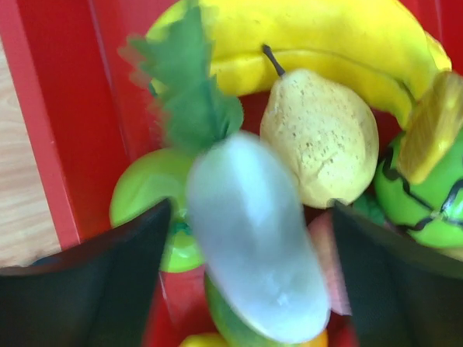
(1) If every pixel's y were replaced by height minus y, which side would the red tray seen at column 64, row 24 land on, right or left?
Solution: left
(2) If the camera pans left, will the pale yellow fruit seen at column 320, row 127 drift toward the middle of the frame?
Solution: no
